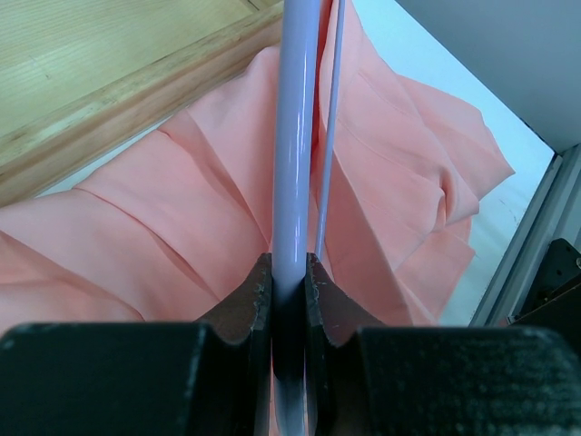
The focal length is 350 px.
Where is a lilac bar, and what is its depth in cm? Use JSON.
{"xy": [297, 70], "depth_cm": 11.4}
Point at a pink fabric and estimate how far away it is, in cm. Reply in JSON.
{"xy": [164, 231], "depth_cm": 25.0}
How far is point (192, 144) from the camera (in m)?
0.28
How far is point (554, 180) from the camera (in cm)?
48.0
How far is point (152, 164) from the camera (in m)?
0.27
